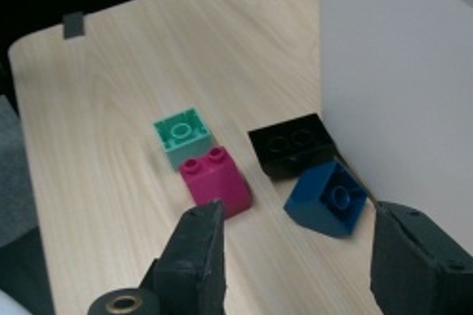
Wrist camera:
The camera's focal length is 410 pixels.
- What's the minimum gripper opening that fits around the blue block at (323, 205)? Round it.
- Approximately 4 centimetres.
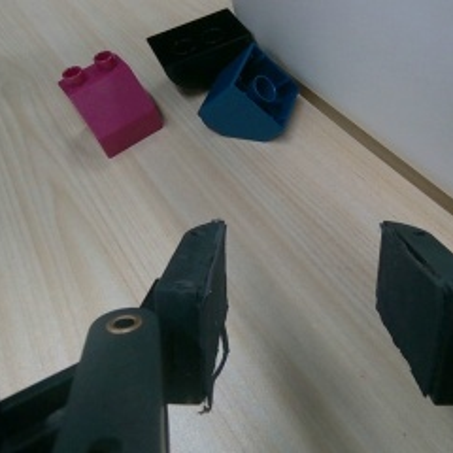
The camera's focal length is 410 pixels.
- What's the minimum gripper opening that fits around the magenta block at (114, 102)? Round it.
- Approximately 3 centimetres.
